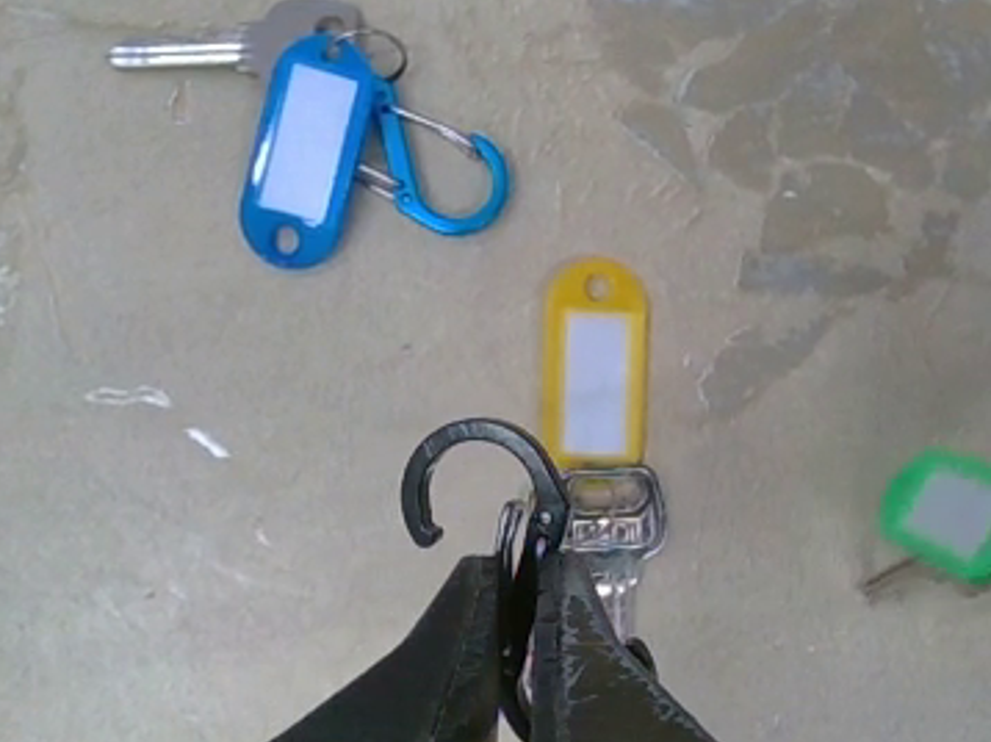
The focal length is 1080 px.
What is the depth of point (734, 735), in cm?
23.0
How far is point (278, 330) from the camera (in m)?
0.228
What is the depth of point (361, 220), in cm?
23.1
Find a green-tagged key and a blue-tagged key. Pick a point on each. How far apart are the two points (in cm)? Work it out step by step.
Green-tagged key: at (923, 516), depth ≈ 22.7 cm
Blue-tagged key: at (314, 120), depth ≈ 22.1 cm
Offset across the image ≈ 15.1 cm
Depth offset = 22.7 − 22.1 = 0.6 cm
Straight-line distance = √(offset across the image² + depth offset²) = √(15.1² + 0.6²) = 15.1 cm
